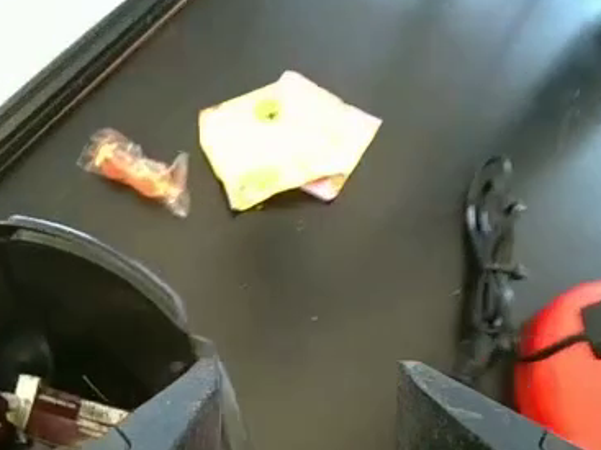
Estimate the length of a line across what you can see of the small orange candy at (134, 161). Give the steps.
Real size ≈ 7.3 cm
Endpoints: (91, 140), (187, 188)
Apparent size = √((187 - 91)² + (188 - 140)²) = 107 px
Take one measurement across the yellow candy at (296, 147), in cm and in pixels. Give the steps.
Real size ≈ 8.7 cm
Endpoints: (268, 86), (321, 199)
Apparent size = √((321 - 268)² + (199 - 86)²) = 125 px
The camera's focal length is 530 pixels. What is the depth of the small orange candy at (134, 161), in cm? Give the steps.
Depth = focal length · real size / apparent size = 530 · 7.3 / 107 = 36.2 cm
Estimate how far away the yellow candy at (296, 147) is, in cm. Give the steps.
Depth = focal length · real size / apparent size = 530 · 8.7 / 125 = 36.9 cm
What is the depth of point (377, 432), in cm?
29.2
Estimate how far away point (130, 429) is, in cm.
7.4
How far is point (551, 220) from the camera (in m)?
0.369
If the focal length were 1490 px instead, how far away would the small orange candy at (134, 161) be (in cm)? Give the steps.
Depth = focal length · real size / apparent size = 1490 · 7.3 / 107 = 101.7 cm
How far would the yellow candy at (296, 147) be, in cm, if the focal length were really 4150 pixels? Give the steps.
Depth = focal length · real size / apparent size = 4150 · 8.7 / 125 = 288.8 cm
